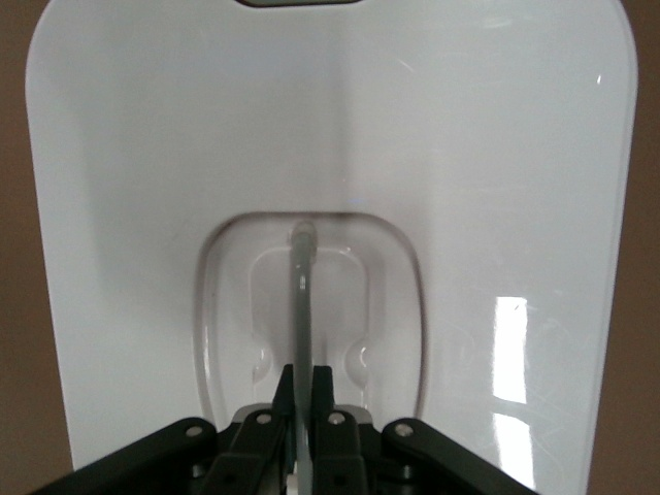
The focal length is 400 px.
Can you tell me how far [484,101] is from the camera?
0.160 meters

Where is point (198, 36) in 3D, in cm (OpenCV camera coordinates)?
(-5.6, -8.9, 16.4)

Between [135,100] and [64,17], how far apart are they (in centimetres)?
4.6

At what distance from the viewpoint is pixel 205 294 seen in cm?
19.1

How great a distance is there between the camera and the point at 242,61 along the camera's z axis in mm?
164

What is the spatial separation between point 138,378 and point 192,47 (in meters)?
0.159

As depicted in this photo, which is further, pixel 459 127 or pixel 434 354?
pixel 434 354

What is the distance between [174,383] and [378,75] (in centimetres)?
17.3

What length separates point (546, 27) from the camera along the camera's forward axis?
0.155 meters

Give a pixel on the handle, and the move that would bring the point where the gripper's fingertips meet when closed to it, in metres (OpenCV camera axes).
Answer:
(300, 309), offset (-0.004, -0.037, 0.011)

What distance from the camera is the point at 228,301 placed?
0.191 meters

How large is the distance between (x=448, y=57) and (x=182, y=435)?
0.163 meters

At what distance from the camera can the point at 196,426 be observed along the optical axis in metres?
0.112

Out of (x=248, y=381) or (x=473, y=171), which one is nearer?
(x=473, y=171)

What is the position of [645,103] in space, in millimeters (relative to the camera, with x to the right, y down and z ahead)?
(127, -60, 161)

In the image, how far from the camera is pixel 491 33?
0.156m

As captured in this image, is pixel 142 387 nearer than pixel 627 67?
No

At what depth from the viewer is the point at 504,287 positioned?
0.178 m
